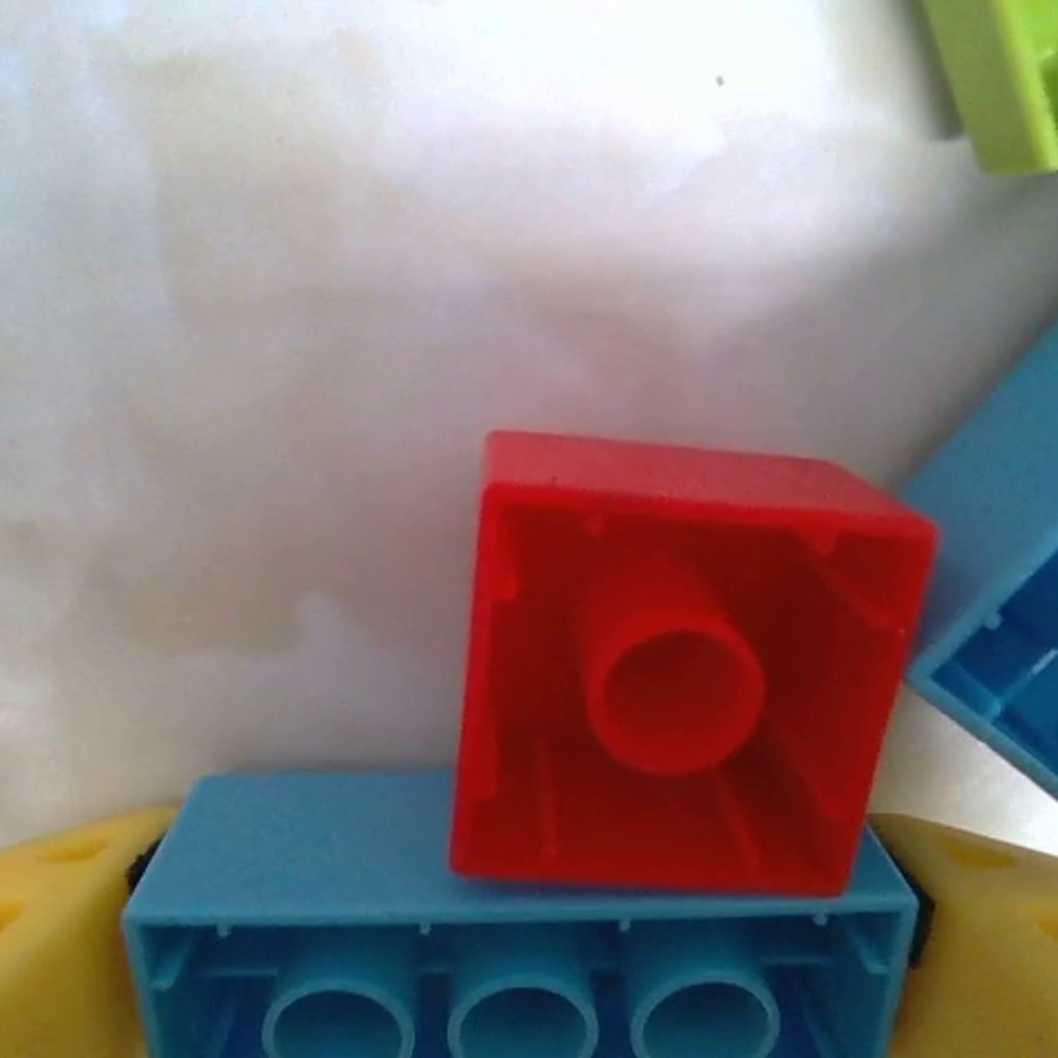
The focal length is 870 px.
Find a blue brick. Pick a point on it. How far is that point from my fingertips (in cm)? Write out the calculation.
Where the fingertips would meet: pixel (526, 852), depth ≈ 9.4 cm
Blue brick: pixel (300, 913), depth ≈ 6.9 cm
Forward = object depth − fingertip depth = 6.9 − 9.4 = -2.5 cm
Right of the fingertips ≈ -1.8 cm
Down from the fingertips ≈ -0.4 cm
Total distance = √(forward² + right² + down²) = √((-2.5)² + (-1.8)² + (-0.4)²) = 3.1 cm
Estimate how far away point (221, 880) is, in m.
0.07
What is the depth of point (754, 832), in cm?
7.2
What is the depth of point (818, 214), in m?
0.07
